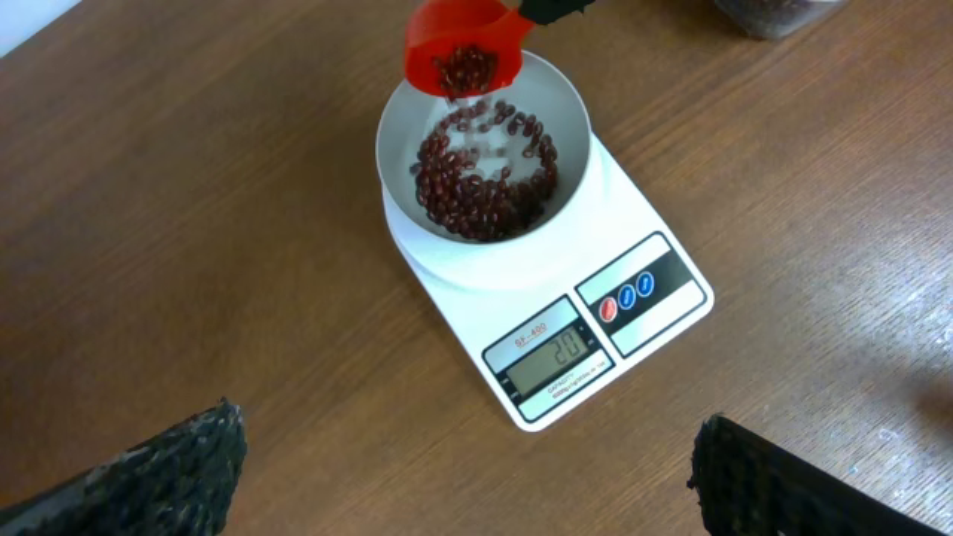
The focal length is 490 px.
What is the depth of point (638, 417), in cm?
31.5
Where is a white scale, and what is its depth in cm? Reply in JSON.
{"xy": [568, 302], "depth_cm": 31.1}
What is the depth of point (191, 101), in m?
0.39
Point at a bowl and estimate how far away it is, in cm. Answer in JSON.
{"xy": [541, 94], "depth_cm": 29.0}
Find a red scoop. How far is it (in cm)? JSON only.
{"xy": [441, 29], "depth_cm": 21.3}
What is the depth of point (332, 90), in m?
0.38
